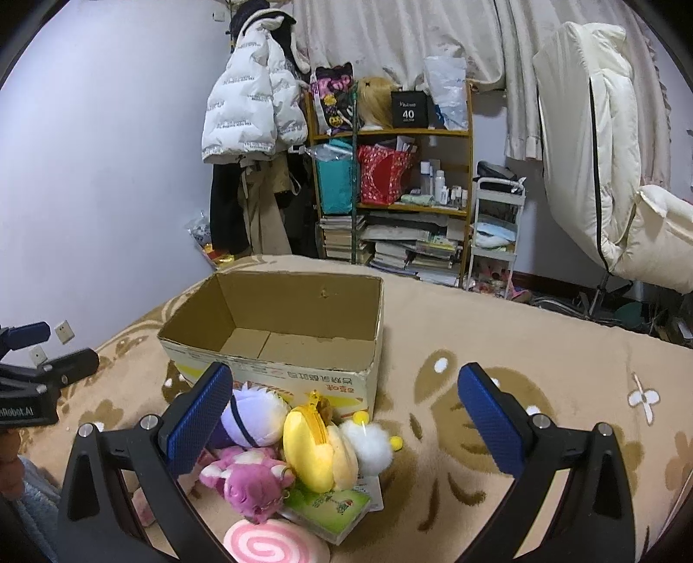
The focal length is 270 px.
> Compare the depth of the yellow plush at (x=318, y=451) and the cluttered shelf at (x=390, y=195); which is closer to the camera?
the yellow plush
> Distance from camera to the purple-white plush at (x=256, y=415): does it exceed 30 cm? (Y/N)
N
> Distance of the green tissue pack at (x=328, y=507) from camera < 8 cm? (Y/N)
N
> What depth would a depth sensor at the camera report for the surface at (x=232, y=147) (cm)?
80.5 cm
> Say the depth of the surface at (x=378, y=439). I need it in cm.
21.3 cm
